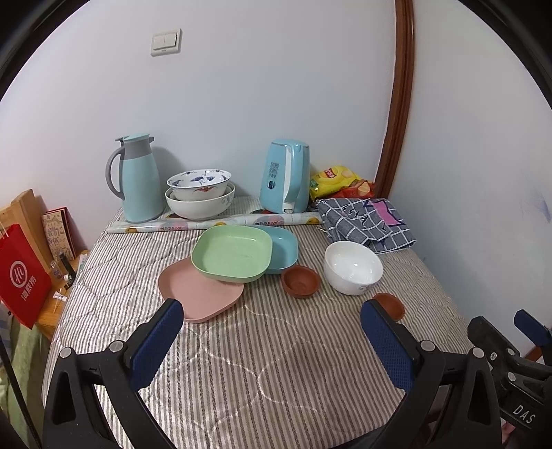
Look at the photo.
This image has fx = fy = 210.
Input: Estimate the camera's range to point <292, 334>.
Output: 12.5 in
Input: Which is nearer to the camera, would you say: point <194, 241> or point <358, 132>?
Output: point <194, 241>
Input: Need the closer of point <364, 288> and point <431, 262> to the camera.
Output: point <364, 288>
